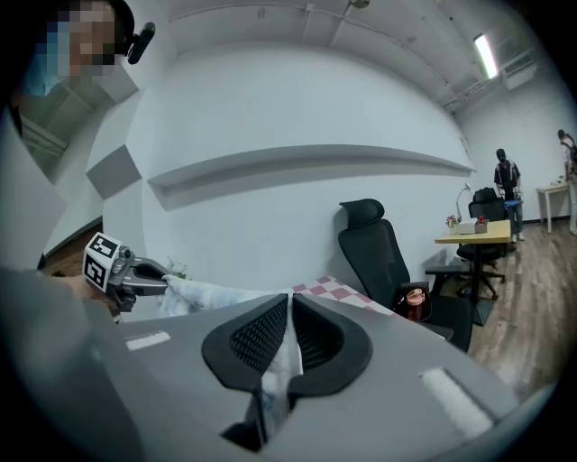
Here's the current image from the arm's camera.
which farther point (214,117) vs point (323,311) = point (214,117)
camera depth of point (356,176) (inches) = 34.2
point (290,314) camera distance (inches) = 4.0
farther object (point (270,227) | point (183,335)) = point (270,227)
